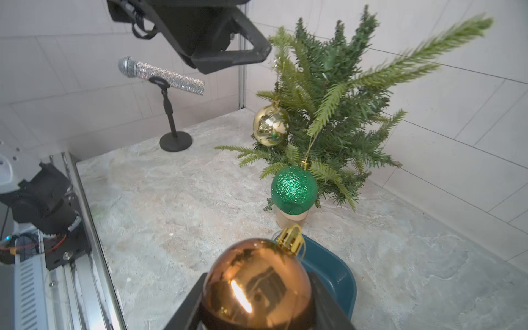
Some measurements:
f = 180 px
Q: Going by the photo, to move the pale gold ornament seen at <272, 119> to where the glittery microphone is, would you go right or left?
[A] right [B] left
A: [B]
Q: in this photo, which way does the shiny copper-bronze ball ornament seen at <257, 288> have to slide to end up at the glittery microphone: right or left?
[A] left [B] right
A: [A]
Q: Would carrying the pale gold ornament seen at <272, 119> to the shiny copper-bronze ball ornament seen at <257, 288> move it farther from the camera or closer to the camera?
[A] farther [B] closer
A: [B]
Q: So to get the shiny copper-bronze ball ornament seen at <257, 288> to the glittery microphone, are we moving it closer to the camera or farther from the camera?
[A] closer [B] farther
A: [B]
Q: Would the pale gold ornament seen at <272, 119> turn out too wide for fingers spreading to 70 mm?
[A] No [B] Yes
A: [A]
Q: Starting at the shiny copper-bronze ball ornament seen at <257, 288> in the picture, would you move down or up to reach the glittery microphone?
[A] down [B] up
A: [B]
